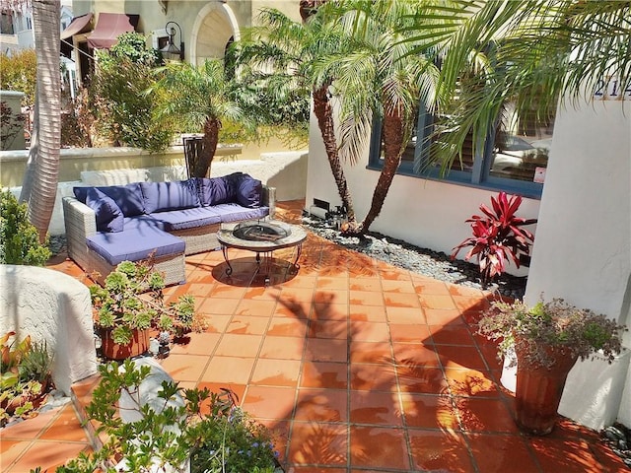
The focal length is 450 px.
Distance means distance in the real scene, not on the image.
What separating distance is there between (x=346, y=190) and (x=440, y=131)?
4766mm

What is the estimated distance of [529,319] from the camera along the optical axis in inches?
141

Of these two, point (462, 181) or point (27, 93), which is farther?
point (27, 93)

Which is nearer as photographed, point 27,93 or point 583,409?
point 583,409

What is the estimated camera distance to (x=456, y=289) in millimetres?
6703

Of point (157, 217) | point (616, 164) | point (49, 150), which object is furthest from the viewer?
point (157, 217)

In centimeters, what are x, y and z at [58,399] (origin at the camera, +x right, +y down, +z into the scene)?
(-226, 143, 393)

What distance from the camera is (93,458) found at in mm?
1942

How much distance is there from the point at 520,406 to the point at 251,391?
233cm

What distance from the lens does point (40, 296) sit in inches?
152

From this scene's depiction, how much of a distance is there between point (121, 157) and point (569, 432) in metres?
8.36

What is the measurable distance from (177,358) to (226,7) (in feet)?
39.0

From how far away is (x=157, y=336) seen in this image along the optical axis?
4934mm

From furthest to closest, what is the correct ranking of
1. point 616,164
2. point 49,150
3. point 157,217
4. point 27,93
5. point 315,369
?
point 27,93
point 157,217
point 49,150
point 315,369
point 616,164

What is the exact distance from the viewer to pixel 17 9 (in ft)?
26.6

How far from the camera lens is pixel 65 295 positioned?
363 cm

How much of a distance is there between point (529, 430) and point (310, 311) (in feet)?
9.41

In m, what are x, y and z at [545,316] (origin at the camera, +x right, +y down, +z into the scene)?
(1.84, 0.64, 3.56)

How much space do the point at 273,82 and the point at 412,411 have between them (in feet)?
19.0

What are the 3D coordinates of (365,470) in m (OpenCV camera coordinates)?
(0.36, 1.70, 3.25)

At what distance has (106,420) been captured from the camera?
212 cm

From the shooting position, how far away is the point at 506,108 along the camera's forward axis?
615 centimetres

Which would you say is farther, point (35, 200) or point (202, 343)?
point (35, 200)
